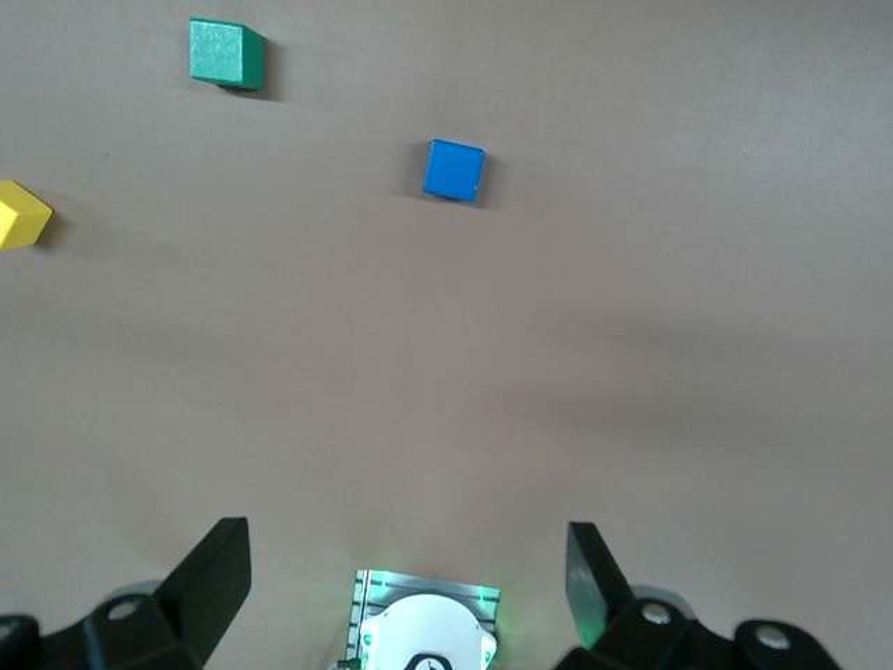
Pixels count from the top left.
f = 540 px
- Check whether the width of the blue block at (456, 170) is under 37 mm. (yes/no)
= no
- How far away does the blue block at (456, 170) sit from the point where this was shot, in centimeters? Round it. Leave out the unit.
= 51
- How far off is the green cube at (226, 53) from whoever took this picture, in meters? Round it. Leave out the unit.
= 0.48
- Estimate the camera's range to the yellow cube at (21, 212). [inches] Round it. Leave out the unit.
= 21
